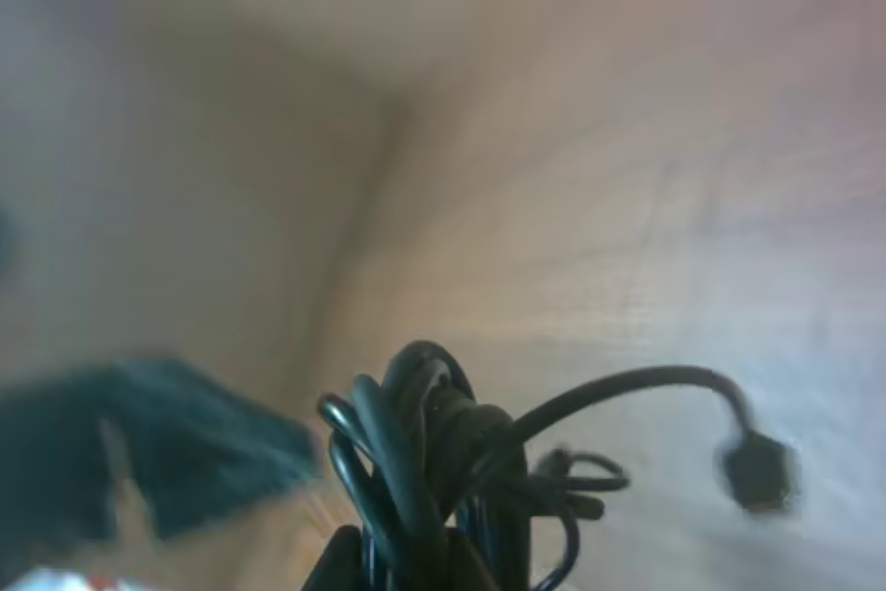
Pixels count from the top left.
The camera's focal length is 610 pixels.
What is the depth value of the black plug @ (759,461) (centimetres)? 22.1 cm.
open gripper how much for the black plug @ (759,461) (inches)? 0.9 in.
